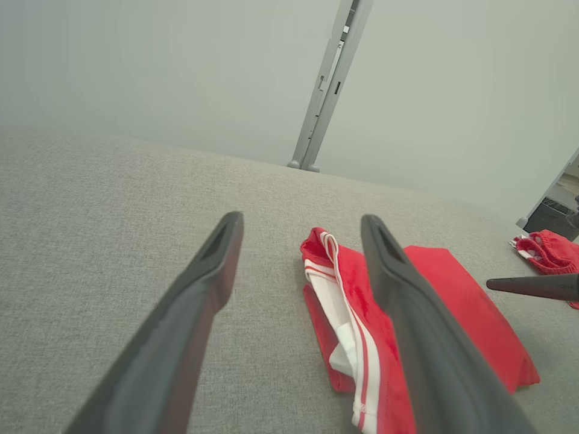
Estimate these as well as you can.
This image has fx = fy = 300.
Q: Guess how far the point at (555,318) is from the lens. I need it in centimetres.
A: Estimated at 37.8 centimetres.
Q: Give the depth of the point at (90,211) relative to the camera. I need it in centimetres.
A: The camera is 28.9 centimetres from the point at (90,211).
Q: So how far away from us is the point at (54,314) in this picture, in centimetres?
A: The camera is 20.3 centimetres from the point at (54,314).
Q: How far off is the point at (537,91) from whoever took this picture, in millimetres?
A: It's roughly 897 millimetres from the lens.
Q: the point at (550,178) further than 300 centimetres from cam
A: No
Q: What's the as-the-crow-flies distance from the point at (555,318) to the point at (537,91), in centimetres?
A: About 87.3 centimetres, straight-line.
